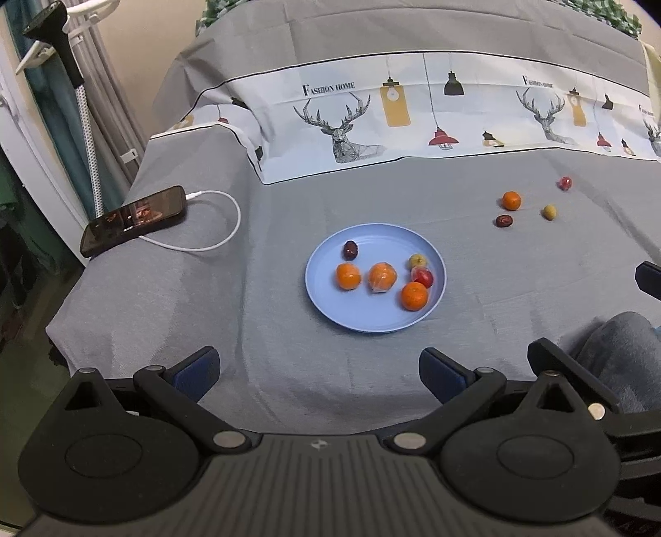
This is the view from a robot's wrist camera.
Input: What's the depth to pixel (180, 56)? Report lengths in metres. Digits only.
Output: 0.59
Input: Can you tell if pixel (516, 220) is more than 1 m away from the camera? Return a boolean.
Output: false
Input: depth from camera for pixel (177, 169)
Report lengths in metres. Digits only.
Output: 0.43
Input: How far does pixel (238, 345) lie from the point of view of this shot? Report lengths in metres. Digits only.
Output: 0.39
